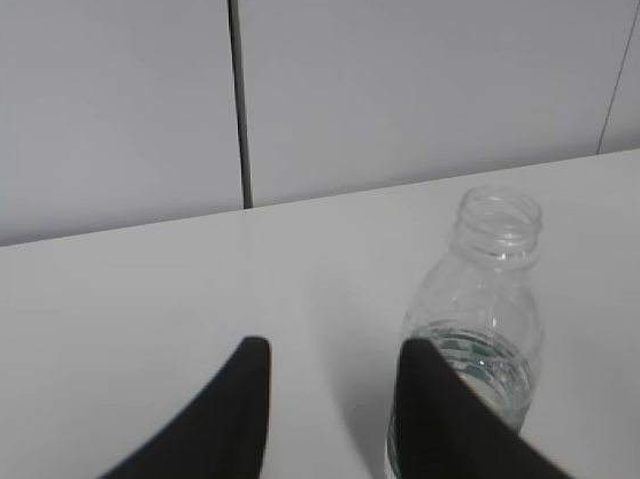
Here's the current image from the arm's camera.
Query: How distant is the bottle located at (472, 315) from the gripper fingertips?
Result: ~110 mm
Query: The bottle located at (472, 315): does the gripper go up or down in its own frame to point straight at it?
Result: down
